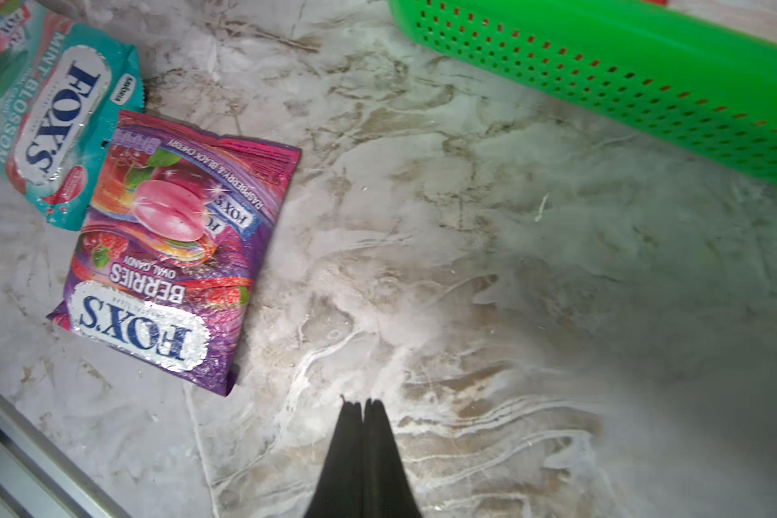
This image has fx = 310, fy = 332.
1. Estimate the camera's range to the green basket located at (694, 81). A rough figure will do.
roughly 13 cm
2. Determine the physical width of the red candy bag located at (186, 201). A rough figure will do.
roughly 12 cm
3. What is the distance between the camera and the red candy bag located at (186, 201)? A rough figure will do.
roughly 20 cm
